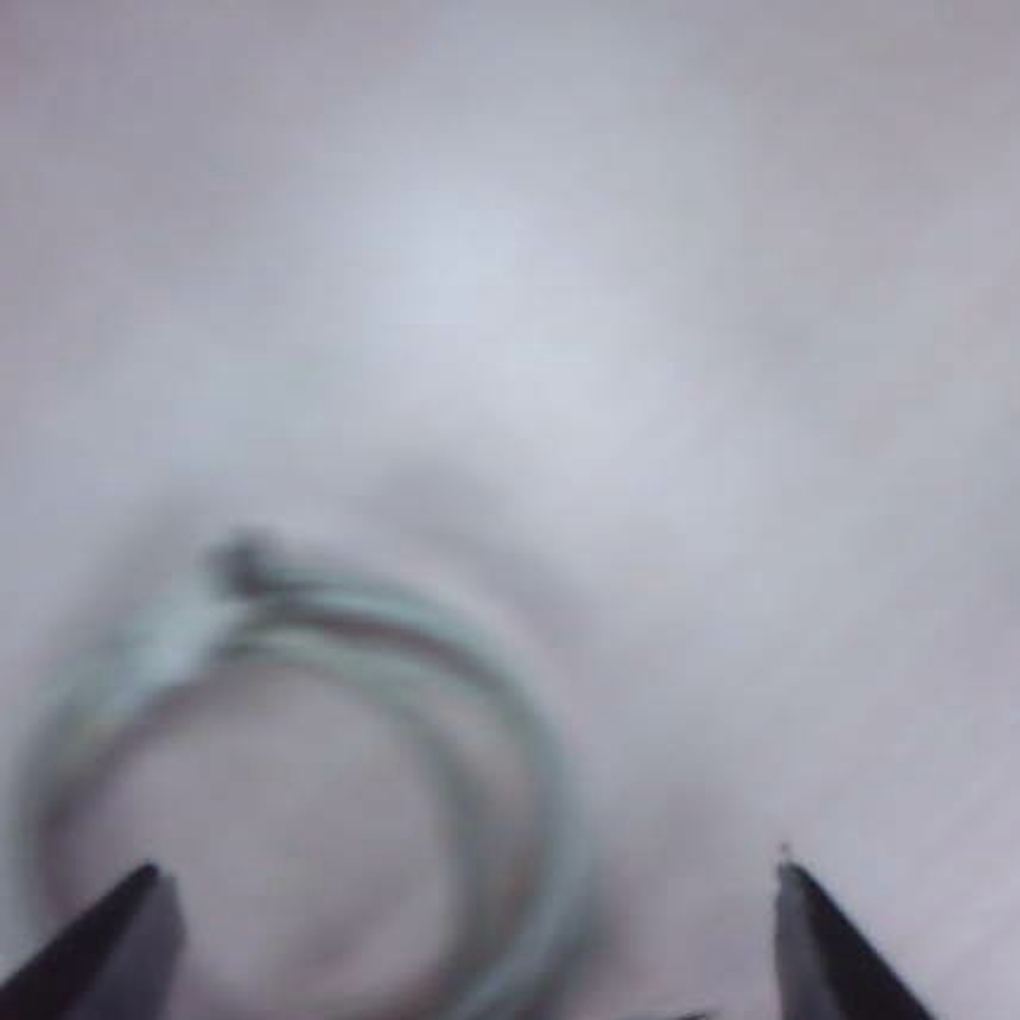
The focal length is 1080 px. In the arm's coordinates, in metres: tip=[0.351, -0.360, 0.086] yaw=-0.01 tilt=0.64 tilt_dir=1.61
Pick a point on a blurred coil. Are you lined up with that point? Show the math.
Blurred coil: pixel (306, 792)
Spot straight below the gripper: (513, 795)
Offset right in the image ≈ -0.028 m
Offset up in the image ≈ 0.000 m
Image right, in the arm's axes = (cos(yaw), sin(yaw)) = (cos(-0.01), sin(-0.01)) = (1.000, -0.010)
Image up, in the arm's axes = (-sin(yaw), cos(yaw)) = (0.010, 1.000)
Move = offset right × image right + offset up × image up = -0.028 × (1.000, -0.010) + 0.000 × (0.010, 1.000) = (-0.028, 0.000) m
Target = tip + move = (0.351, -0.360) + (-0.028, 0.000) = (0.323, -0.360) m
Length of the move = √((-0.028)² + 0.000²) = 0.028 m
Lined up (within 0.02 m)? 0.028 ≥ 0.02, so no
